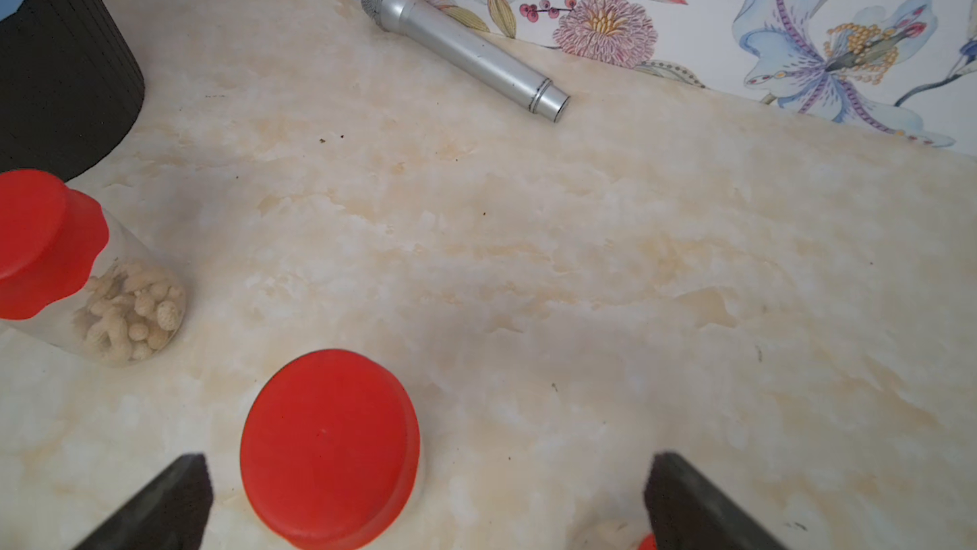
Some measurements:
1. Would nudging the jar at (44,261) a little to the left in the camera's view make the gap between the jar and the gripper smaller or larger?
larger
2. If x increases rightward in the image, is the image x of the silver microphone minus the image x of the jar negative or positive?
positive
3. When a scanner sweeps this picture from top to bottom, does it reach the red lid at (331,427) later than the silver microphone?
yes
4. Scanning this image right to left, as in Arabic, would you reach the red lid after or before the centre?
after
5. Scanning this photo from bottom to top, which do you reach first, the jar or the silver microphone?
the jar
6. With focus locked on the silver microphone, does the red lid sit in front of the focus or behind the focus?
in front of the focus
